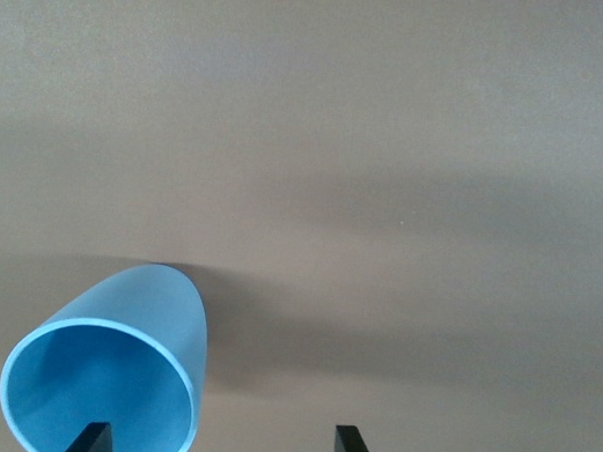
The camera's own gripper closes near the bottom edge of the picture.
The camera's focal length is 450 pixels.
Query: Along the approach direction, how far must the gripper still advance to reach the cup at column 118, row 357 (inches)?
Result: 3.0
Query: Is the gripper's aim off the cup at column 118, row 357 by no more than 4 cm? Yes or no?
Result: no
